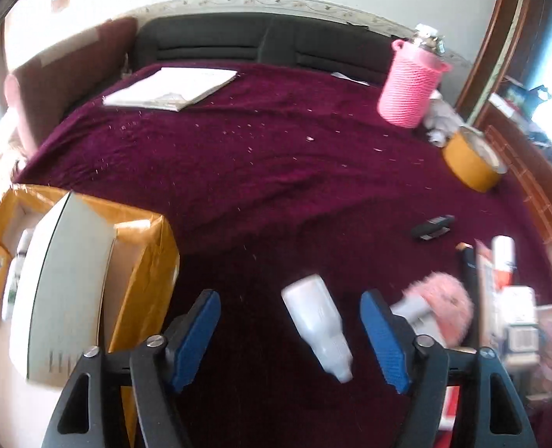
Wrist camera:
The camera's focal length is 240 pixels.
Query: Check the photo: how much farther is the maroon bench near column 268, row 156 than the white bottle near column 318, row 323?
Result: 4.5 in.
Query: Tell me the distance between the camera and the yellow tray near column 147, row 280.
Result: 4.2 in.
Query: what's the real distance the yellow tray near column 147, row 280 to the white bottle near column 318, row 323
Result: 3.6 in.
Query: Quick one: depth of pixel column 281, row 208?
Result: 7.5 in.
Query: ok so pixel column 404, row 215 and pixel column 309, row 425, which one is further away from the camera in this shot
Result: Pixel column 404, row 215.
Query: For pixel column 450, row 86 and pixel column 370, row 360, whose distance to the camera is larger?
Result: Pixel column 450, row 86.
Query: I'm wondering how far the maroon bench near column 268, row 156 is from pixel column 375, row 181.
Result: 4.4 in.
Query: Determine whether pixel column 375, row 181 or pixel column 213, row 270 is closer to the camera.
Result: Pixel column 213, row 270.
